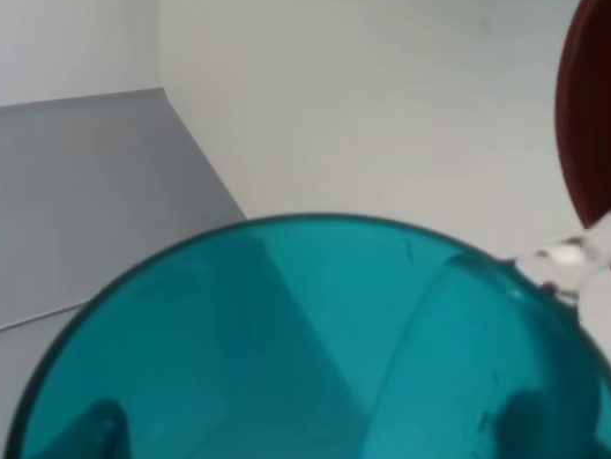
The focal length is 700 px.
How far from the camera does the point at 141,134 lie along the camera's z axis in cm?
67.9

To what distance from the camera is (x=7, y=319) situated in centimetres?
54.1

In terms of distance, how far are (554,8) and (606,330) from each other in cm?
11.8

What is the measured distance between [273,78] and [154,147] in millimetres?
241

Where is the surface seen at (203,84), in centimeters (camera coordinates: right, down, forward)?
(-8.4, -11.9, 58.2)

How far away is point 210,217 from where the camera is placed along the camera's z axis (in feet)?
2.098

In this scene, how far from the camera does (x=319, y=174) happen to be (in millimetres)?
440

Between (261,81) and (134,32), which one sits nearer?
(261,81)

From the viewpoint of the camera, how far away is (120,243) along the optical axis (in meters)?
0.603

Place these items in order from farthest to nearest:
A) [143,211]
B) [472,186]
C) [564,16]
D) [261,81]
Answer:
[143,211] > [261,81] > [472,186] > [564,16]

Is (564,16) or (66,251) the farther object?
(66,251)

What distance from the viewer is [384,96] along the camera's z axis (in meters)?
0.360

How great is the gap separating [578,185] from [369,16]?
0.219 metres

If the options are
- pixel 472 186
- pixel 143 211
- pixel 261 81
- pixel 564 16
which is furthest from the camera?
pixel 143 211

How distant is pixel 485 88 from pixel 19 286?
41.6 centimetres

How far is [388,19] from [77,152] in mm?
397

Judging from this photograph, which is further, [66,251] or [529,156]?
[66,251]

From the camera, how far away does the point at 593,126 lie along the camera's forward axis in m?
0.165

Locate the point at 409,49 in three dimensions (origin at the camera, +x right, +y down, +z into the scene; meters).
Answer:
(0.048, -0.084, 0.333)

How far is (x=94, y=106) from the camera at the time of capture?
68.5 centimetres

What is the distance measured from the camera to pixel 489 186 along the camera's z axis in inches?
12.04

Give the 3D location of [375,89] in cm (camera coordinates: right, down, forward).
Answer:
(3.6, -7.2, 36.5)

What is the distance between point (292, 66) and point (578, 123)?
29.6cm
